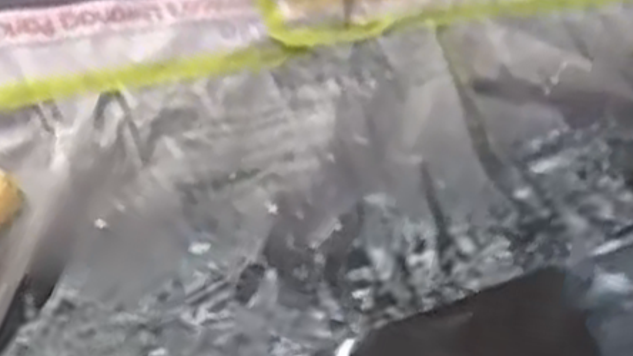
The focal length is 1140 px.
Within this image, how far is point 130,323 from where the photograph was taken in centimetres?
76.2

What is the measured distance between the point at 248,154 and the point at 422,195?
0.462ft

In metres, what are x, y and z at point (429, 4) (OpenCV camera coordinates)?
(0.096, -0.146, 0.951)

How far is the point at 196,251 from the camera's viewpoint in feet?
2.643

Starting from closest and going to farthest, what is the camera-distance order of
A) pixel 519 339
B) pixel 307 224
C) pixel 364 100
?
pixel 519 339 < pixel 307 224 < pixel 364 100

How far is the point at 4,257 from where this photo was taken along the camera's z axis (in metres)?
0.756

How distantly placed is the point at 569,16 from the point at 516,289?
1.031 ft

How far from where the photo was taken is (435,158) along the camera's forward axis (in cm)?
93.2

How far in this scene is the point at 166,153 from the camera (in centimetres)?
84.5

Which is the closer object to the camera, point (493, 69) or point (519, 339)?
point (519, 339)

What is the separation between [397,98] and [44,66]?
0.286m

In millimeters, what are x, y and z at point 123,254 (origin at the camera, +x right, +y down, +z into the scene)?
(-134, 53, 800)

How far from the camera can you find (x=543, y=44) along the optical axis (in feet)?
3.321

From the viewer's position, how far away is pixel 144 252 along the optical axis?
80.2cm

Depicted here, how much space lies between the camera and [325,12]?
0.947 m

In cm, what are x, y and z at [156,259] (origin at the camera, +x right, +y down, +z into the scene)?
(-11.1, 5.7, 79.8)

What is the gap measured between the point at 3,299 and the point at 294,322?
193 mm

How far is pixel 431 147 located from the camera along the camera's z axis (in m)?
0.944

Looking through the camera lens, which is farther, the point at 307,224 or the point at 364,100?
the point at 364,100

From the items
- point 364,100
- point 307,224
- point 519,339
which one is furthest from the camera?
point 364,100

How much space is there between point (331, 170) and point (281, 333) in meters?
0.161

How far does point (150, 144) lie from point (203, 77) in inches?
3.09

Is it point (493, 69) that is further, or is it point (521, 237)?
point (493, 69)
